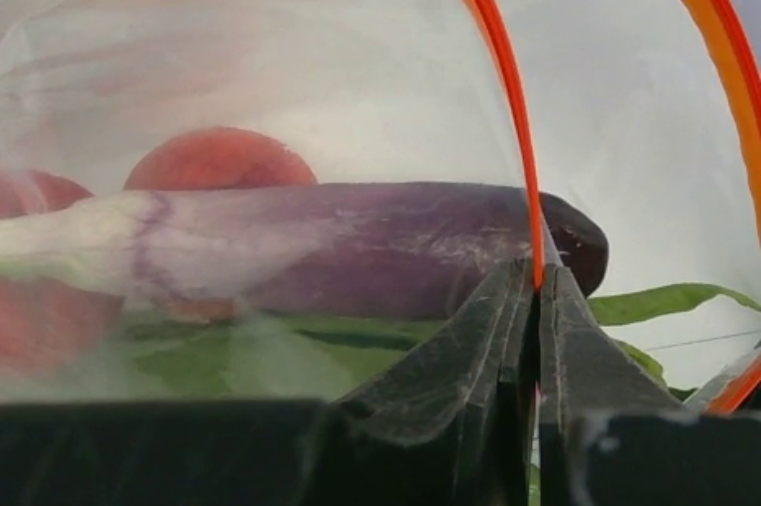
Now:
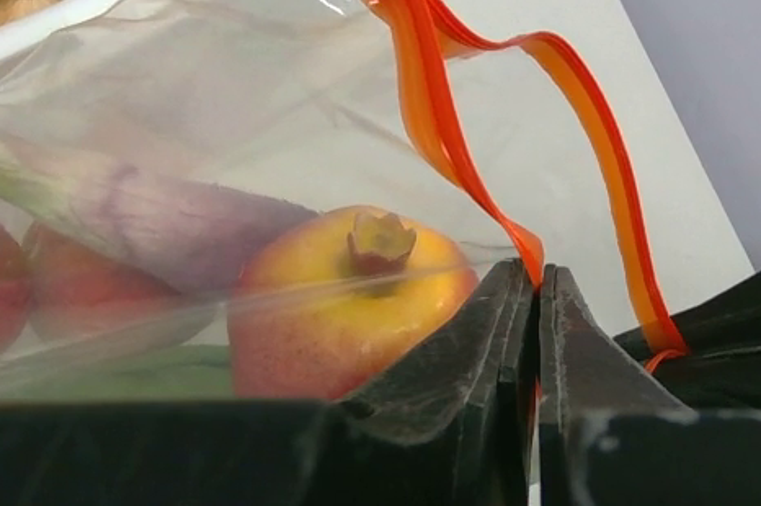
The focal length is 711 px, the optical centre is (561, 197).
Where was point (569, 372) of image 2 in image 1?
on the gripper
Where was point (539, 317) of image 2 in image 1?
on the gripper
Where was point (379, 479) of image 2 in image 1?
on the gripper
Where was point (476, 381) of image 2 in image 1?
on the gripper
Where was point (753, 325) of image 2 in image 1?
moved
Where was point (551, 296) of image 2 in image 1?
on the gripper
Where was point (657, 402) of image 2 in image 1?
on the gripper
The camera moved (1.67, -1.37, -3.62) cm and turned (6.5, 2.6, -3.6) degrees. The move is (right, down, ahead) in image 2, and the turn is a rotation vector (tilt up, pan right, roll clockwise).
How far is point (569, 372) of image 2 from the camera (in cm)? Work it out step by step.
Same point in image 1: it moves with the camera, so can't triangulate
Estimated depth ≈ 8.7 cm
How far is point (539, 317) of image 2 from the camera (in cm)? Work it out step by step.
Same point in image 1: it moves with the camera, so can't triangulate
Estimated depth ≈ 11.2 cm
